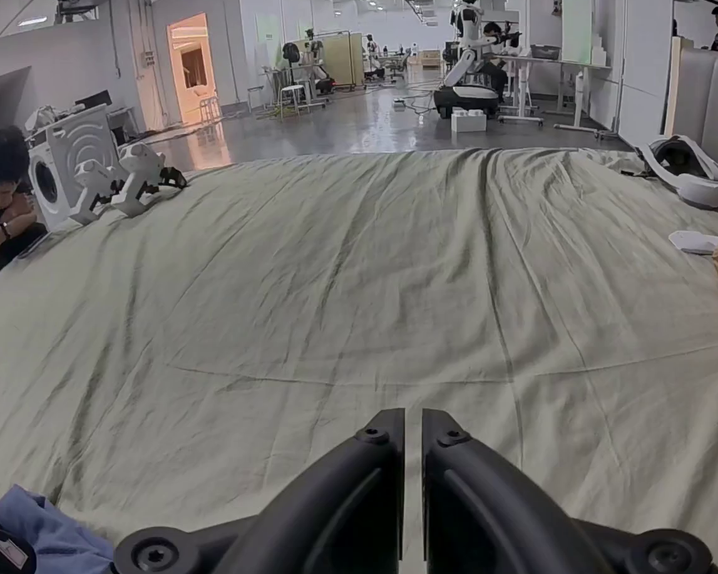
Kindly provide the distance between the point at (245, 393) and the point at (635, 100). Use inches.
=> About 129.1 inches, straight-line.
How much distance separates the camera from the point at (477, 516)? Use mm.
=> That's 59 millimetres.
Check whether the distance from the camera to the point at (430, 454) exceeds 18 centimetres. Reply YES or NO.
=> NO
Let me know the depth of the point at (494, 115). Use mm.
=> Around 3280 millimetres.
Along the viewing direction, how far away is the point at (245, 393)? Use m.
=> 0.324 metres or so.
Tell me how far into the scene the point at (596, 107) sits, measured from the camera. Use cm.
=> The depth is 293.2 centimetres.
